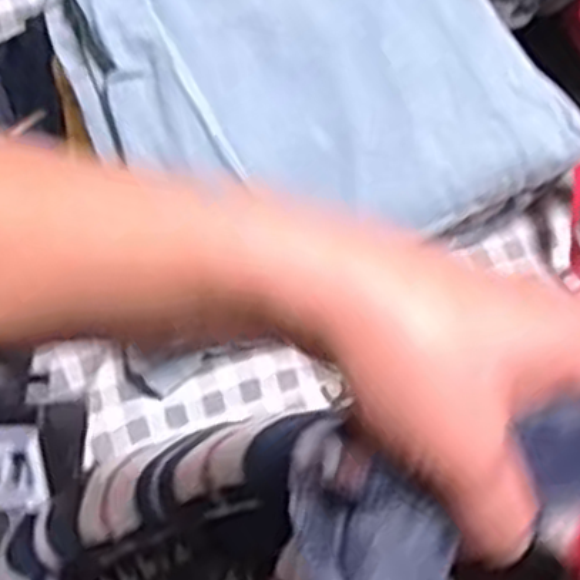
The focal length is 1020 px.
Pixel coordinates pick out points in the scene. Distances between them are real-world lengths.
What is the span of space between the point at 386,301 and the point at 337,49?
0.40 m

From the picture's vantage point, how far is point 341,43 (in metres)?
0.64

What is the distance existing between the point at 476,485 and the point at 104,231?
0.12 m

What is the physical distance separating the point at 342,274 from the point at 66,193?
0.248 ft

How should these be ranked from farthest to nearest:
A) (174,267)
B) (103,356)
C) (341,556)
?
(103,356), (341,556), (174,267)

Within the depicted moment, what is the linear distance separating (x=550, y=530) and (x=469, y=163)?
1.260 feet

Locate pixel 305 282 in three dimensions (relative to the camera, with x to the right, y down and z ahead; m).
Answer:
(0.004, -0.002, 0.264)

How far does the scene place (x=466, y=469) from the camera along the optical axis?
0.27 m

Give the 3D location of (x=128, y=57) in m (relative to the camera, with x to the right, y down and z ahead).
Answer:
(-0.098, -0.142, 0.611)

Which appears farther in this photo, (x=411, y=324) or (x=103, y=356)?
(x=103, y=356)

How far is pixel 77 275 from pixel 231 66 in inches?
15.17

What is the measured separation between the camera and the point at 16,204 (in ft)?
0.87

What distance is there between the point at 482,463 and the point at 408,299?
0.151 feet

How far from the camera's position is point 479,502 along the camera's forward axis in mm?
274

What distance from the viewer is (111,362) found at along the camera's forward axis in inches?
29.03

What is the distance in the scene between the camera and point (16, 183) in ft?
0.88

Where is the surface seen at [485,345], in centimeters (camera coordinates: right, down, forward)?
(5.1, 1.4, 26.6)

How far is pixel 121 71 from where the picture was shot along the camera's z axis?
609 mm

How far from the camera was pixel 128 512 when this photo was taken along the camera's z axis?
1.536 feet

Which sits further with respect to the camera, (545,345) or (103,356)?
(103,356)

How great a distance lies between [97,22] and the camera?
614 mm

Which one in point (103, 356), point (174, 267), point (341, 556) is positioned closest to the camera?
point (174, 267)
